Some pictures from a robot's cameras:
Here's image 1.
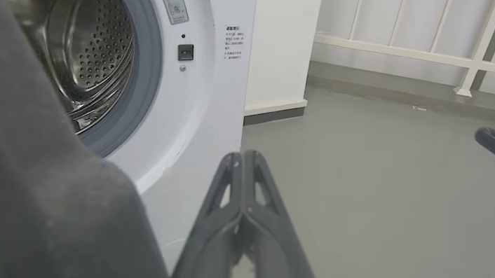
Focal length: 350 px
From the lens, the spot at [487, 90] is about 1.57 m away.
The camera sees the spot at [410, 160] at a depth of 1.23 m.
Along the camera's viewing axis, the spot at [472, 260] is 0.84 m out.
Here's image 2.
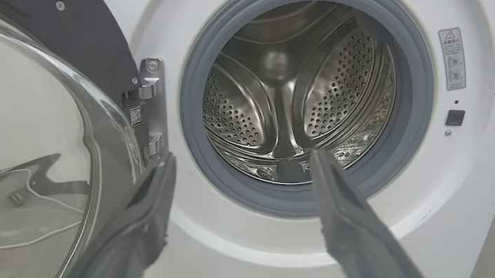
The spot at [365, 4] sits 0.41 m from the camera.
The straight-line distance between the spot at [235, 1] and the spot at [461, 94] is 0.33 m.
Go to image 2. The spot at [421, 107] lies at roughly 0.47 m from the camera.
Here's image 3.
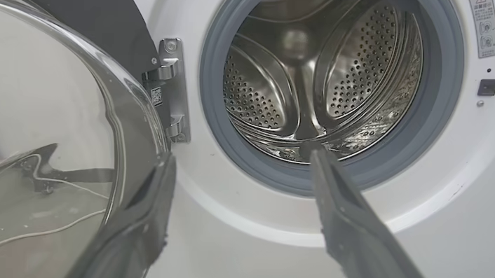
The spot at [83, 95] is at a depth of 0.27 m.
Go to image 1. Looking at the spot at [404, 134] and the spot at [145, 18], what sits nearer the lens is the spot at [145, 18].
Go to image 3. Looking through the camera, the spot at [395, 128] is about 0.52 m away.
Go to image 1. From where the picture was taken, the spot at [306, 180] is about 1.06 m away.
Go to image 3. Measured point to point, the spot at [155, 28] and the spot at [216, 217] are 0.28 m apart.
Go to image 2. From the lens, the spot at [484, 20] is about 0.41 m away.
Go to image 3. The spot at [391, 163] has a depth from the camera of 0.50 m.
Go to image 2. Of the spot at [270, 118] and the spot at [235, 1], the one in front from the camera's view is the spot at [235, 1].
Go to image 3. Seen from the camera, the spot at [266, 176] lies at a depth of 0.51 m.
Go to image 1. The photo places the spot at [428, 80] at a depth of 1.63 m.
